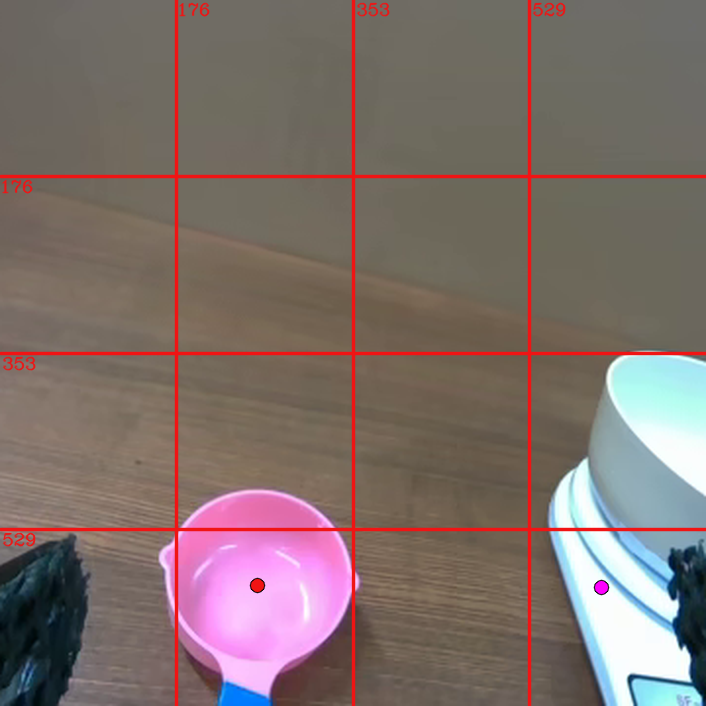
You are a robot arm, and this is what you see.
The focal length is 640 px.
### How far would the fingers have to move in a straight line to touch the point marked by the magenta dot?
26.0 centimetres

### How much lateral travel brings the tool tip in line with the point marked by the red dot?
left: 5.9 centimetres

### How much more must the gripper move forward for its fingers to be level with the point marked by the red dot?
13.4 centimetres

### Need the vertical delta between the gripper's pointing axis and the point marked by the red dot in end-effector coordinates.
down: 14.0 centimetres

